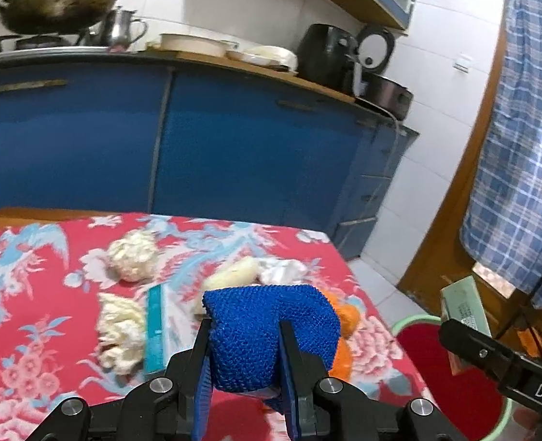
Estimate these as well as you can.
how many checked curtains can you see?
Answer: just one
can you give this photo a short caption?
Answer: gripper holding a blue cloth in a kitchen
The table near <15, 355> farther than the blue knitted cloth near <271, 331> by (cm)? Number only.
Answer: 6.2
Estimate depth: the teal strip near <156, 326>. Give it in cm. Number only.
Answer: 21.0
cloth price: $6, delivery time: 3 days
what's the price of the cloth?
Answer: $6
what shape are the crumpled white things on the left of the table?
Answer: they're roughly round, lumpy balls.
